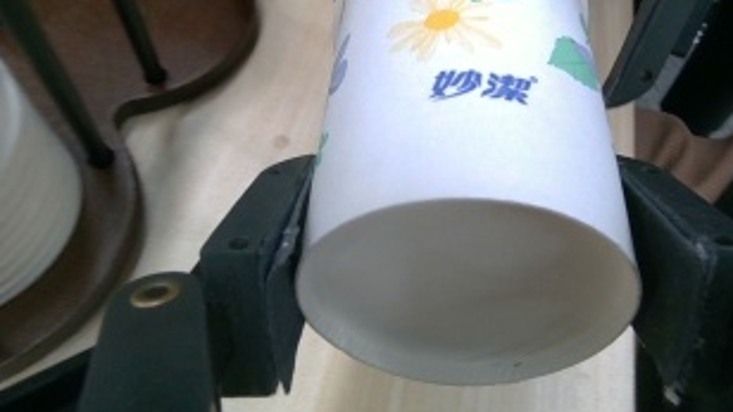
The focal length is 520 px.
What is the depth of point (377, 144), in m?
0.071
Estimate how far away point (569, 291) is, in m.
0.073
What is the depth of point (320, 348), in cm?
16.9
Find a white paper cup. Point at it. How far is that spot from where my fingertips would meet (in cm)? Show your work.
Where the fingertips would meet: at (453, 194), depth ≈ 11.4 cm
White paper cup: at (470, 284), depth ≈ 7.3 cm
Ahead = object depth - fingertip depth = 7.3 - 11.4 = -4.1 cm
Right of the fingertips ≈ -0.1 cm
Down from the fingertips ≈ 1.0 cm
Distance = √(ahead² + right² + down²) = √((-4.1)² + (-0.1)² + 1.0²) = 4.2 cm
